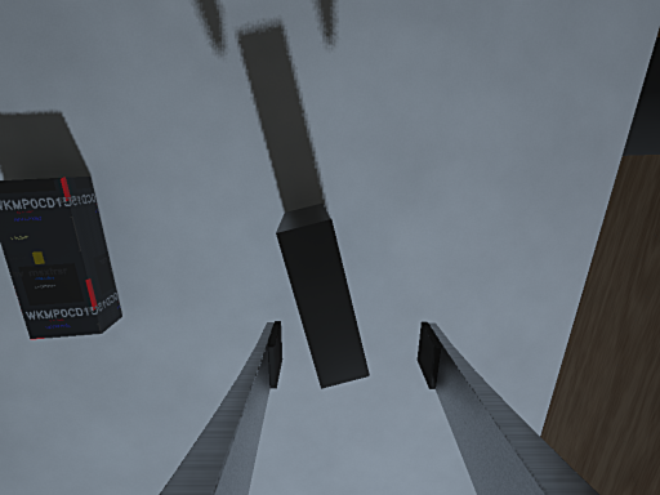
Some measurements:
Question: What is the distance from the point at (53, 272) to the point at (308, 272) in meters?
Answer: approximately 0.144 meters

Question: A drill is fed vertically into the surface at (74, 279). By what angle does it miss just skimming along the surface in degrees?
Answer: approximately 90°

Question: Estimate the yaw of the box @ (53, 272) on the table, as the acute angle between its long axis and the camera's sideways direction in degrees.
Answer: approximately 87°

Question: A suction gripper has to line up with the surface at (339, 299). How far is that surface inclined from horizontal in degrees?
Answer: approximately 0°

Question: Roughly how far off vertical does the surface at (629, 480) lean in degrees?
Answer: approximately 0°

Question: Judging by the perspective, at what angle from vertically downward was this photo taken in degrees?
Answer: approximately 15°

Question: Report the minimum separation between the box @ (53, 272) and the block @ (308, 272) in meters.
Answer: approximately 0.109 meters

